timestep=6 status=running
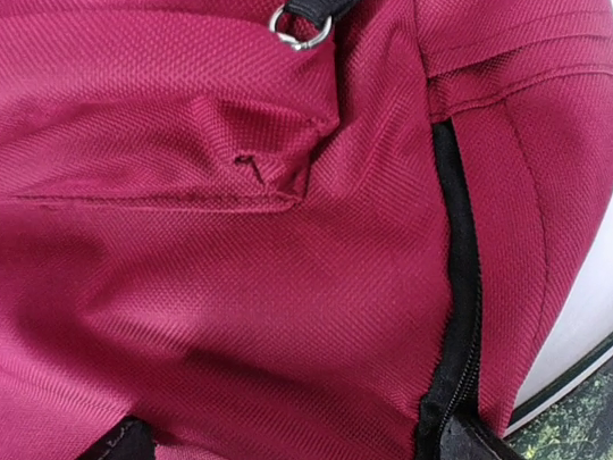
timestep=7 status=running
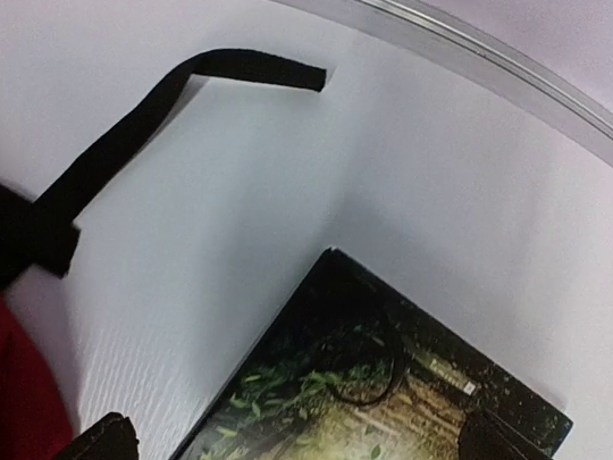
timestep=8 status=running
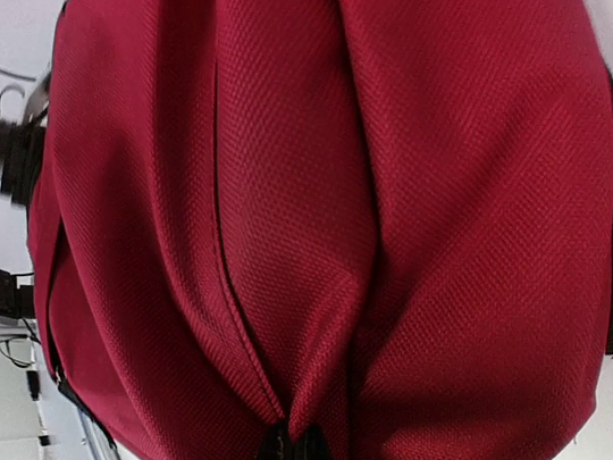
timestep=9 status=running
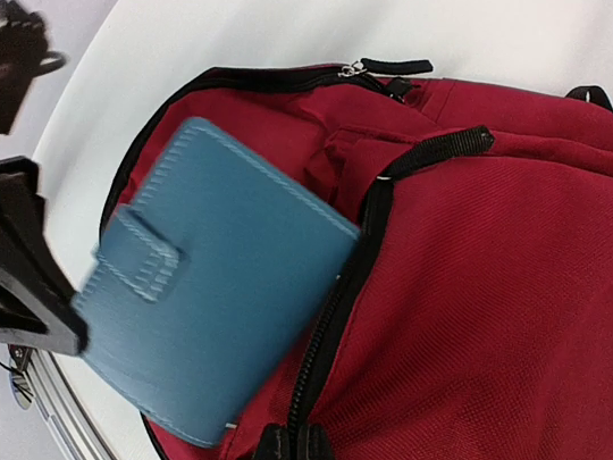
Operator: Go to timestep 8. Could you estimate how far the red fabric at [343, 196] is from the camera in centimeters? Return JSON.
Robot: {"answer_cm": 9}
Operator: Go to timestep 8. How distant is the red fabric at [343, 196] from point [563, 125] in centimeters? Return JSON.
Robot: {"answer_cm": 6}
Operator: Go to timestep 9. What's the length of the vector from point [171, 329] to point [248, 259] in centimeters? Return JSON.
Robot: {"answer_cm": 4}
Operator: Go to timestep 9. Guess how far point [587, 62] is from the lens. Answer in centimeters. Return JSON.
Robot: {"answer_cm": 23}
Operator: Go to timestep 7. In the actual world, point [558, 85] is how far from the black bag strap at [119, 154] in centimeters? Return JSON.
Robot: {"answer_cm": 24}
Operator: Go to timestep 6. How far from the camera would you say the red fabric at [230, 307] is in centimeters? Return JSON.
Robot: {"answer_cm": 9}
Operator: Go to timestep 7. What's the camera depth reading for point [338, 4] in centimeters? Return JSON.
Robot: {"answer_cm": 19}
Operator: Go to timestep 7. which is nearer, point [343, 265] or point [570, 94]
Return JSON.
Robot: {"answer": "point [343, 265]"}
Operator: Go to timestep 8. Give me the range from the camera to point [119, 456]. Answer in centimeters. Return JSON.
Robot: {"answer_cm": 39}
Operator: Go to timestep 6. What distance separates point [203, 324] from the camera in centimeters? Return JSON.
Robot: {"answer_cm": 9}
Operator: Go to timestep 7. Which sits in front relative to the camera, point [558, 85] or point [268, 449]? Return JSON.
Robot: {"answer": "point [268, 449]"}
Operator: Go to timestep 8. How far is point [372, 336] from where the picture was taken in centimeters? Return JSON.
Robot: {"answer_cm": 9}
